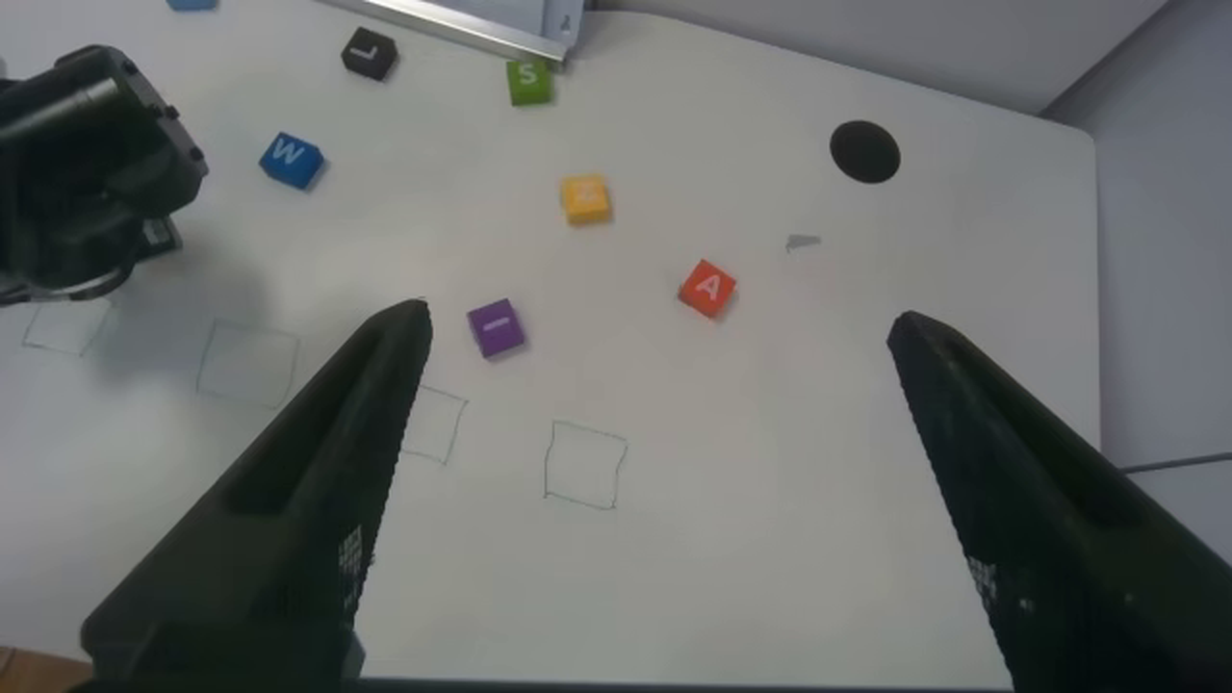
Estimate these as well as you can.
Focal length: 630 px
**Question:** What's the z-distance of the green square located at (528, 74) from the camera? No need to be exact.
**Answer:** approx. 47 cm

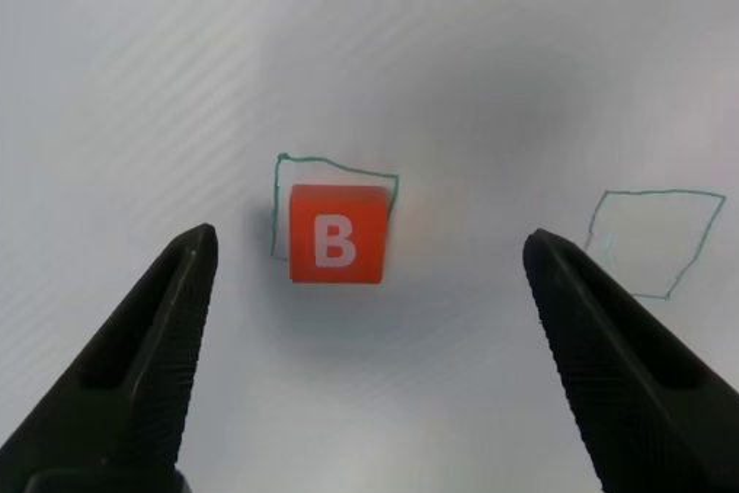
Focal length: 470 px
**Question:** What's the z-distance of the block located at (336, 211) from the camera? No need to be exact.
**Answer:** approx. 14 cm

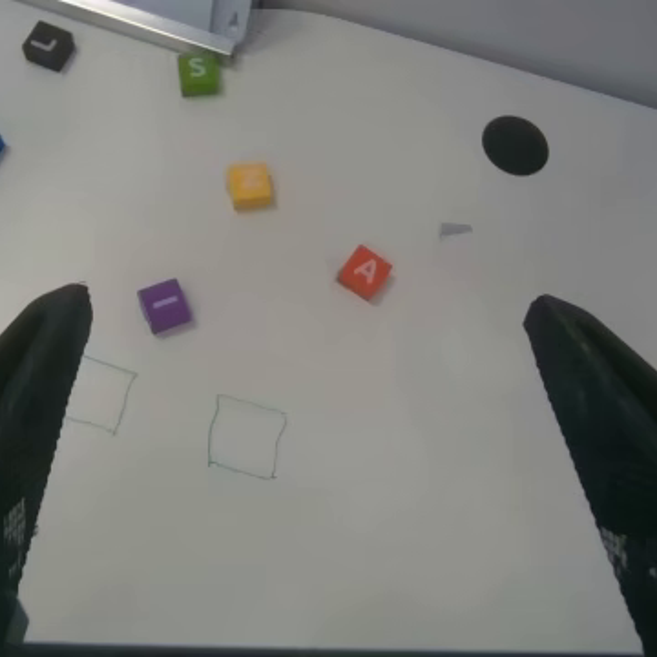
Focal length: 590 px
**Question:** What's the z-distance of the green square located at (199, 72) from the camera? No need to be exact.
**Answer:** approx. 47 cm

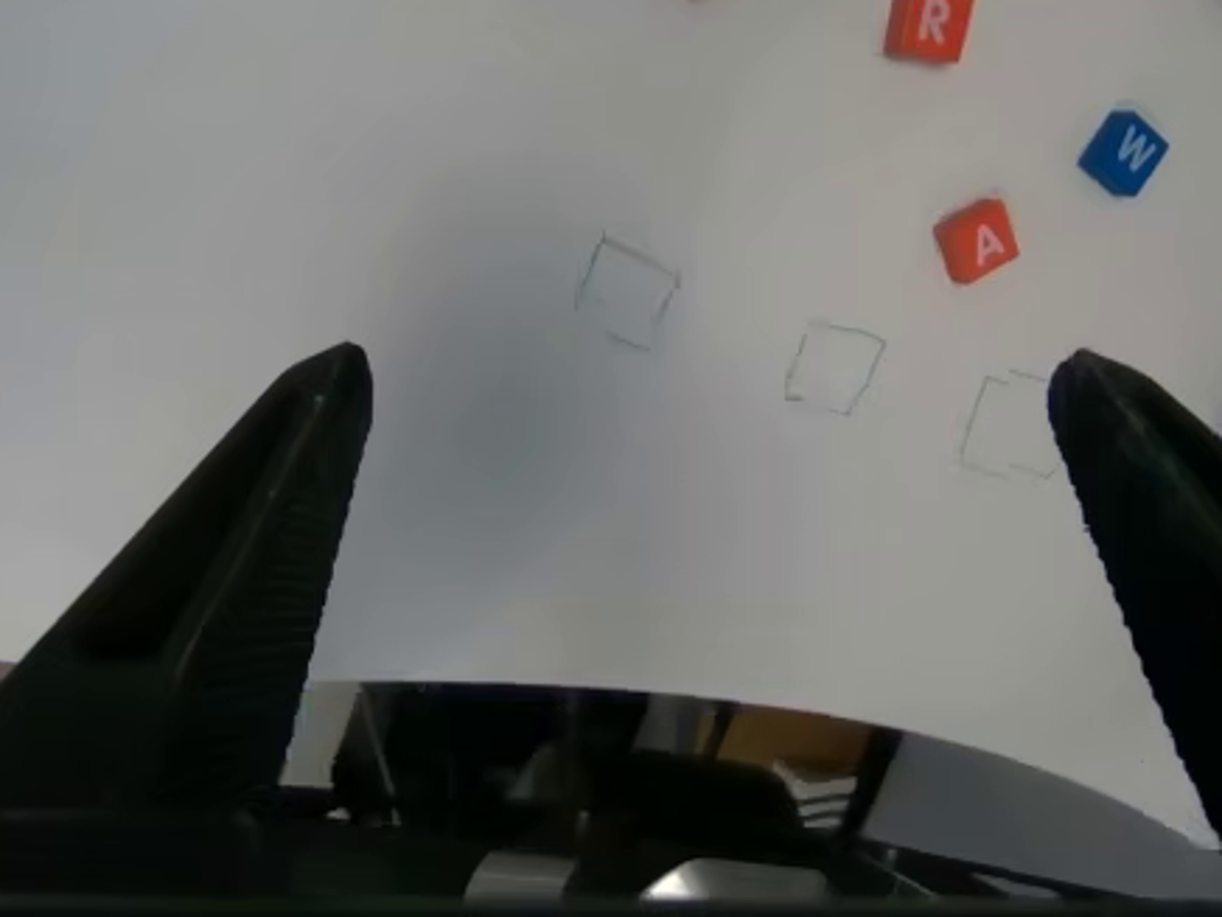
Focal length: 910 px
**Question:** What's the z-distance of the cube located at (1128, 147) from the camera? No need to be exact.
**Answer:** approx. 43 cm

